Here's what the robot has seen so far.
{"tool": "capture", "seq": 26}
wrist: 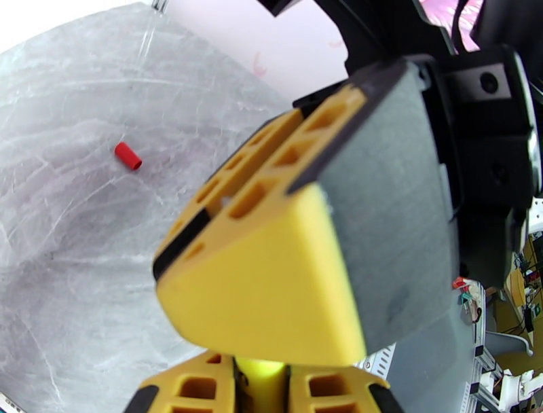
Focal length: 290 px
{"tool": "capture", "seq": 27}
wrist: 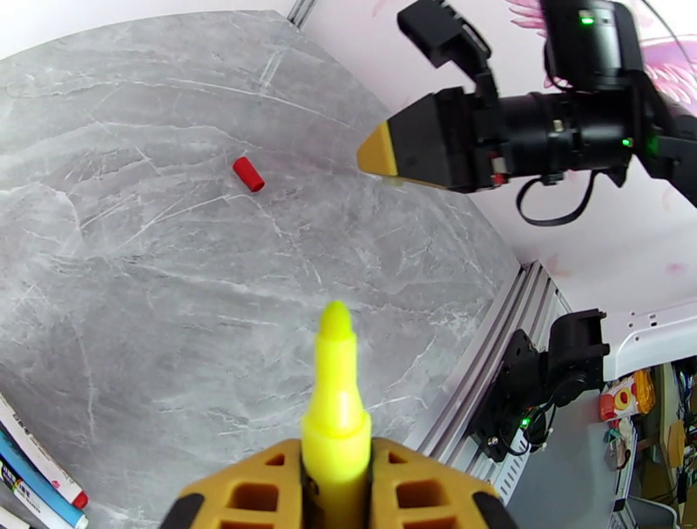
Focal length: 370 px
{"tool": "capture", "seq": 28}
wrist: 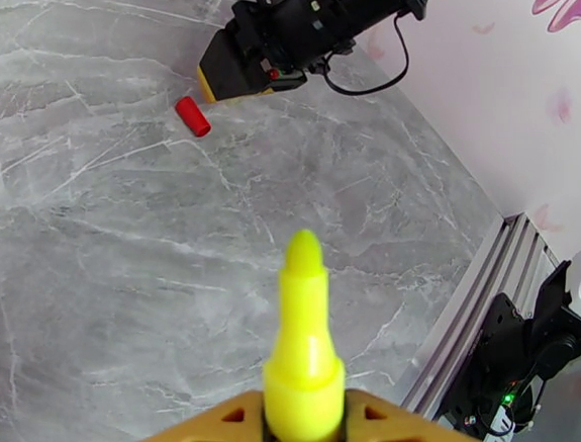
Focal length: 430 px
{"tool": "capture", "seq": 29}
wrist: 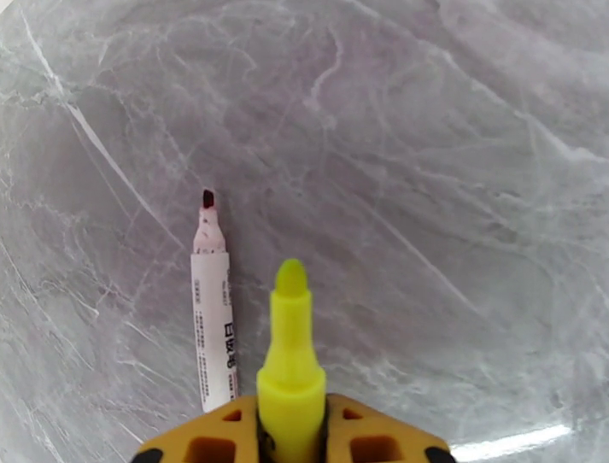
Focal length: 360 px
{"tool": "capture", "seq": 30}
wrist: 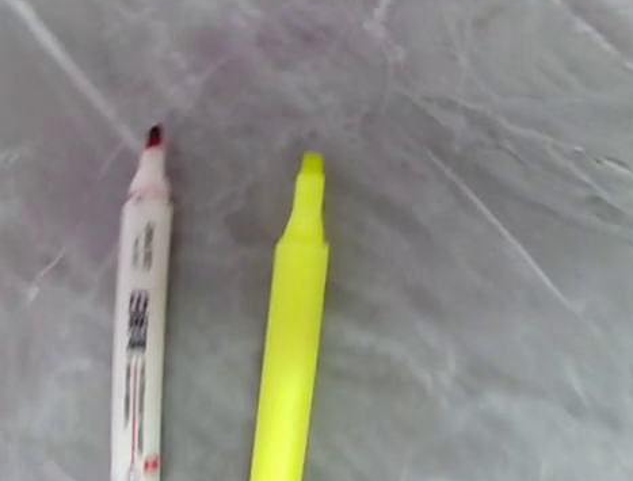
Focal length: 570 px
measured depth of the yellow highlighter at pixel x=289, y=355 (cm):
16
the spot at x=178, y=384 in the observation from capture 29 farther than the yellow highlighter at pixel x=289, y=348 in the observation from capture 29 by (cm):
8
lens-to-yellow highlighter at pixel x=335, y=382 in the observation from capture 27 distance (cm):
7
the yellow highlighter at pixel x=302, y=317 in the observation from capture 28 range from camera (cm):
7
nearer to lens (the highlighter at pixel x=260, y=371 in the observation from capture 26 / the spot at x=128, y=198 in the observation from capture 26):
highlighter at pixel x=260, y=371 in the observation from capture 26
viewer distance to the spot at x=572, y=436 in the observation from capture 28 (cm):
44
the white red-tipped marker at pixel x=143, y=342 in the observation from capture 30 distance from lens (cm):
17
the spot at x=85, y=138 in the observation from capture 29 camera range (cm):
17
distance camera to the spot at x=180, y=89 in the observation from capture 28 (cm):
39
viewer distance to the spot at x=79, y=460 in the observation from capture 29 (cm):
17
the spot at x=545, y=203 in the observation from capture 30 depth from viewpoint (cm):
16
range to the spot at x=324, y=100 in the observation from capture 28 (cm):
49
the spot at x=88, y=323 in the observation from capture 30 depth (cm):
18
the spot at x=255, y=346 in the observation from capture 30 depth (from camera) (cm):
17
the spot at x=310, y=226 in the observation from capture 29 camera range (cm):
14
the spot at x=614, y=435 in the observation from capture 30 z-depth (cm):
15
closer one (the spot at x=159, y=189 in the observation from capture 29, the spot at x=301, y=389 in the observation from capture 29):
spot at x=301, y=389 in the observation from capture 29
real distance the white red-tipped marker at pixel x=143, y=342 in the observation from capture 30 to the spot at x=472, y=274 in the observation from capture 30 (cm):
10
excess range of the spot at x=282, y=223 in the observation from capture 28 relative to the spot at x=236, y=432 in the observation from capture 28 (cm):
30
